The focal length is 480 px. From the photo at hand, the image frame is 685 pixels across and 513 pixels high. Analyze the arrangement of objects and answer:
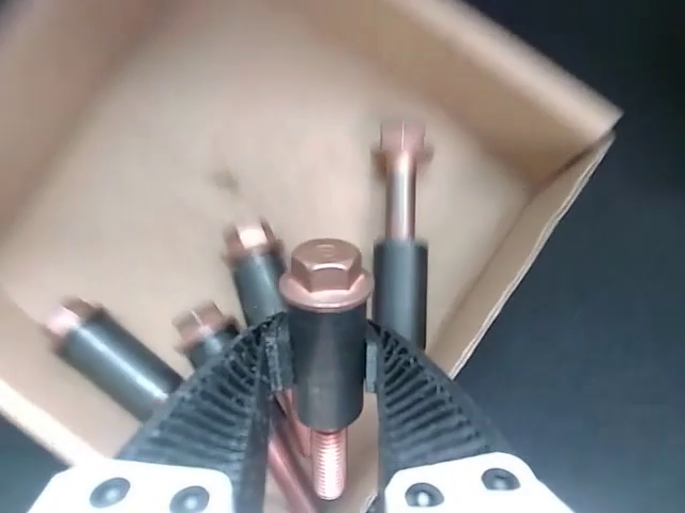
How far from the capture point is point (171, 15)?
0.20 metres

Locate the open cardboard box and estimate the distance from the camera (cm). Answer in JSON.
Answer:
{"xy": [194, 119], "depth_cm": 18.9}

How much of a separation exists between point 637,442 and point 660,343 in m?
0.04

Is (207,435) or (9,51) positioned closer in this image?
(207,435)

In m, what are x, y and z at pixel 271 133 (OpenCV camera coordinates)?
(-0.033, -0.048, 0.187)

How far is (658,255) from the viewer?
0.571ft

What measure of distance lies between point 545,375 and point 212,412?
122 mm

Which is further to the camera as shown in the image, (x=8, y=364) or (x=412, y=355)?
(x=8, y=364)

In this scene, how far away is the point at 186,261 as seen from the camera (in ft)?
0.59

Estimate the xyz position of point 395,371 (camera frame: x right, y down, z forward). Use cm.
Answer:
(0.9, 2.6, 10.8)

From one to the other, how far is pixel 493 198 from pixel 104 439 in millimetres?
146

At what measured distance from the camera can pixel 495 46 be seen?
5.82 inches

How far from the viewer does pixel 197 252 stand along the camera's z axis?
0.590 ft

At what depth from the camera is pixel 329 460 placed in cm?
13.5

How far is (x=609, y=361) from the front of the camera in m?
0.17

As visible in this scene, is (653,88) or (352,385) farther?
(653,88)

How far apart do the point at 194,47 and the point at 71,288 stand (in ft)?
0.34

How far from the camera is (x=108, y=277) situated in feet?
0.58
